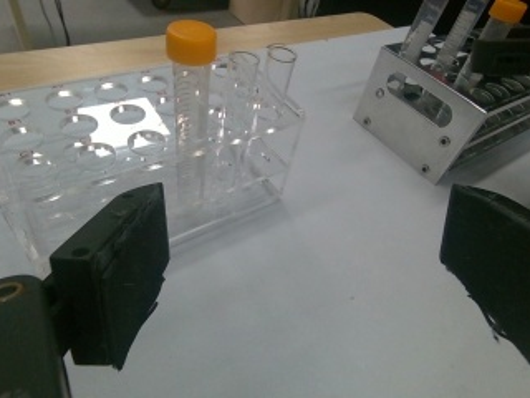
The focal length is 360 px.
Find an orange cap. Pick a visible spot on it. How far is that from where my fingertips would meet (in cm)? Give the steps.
Where the fingertips would meet: at (299, 205), depth ≈ 11.2 cm
Orange cap: at (191, 35), depth ≈ 14.5 cm
Forward = object depth − fingertip depth = 14.5 − 11.2 = 3.3 cm
Right of the fingertips ≈ -4.1 cm
Down from the fingertips ≈ -6.8 cm
Total distance = √(forward² + right² + down²) = √(3.3² + (-4.1)² + (-6.8)²) = 8.6 cm
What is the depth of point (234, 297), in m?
0.203
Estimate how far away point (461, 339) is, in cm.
20.9
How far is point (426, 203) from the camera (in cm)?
28.6
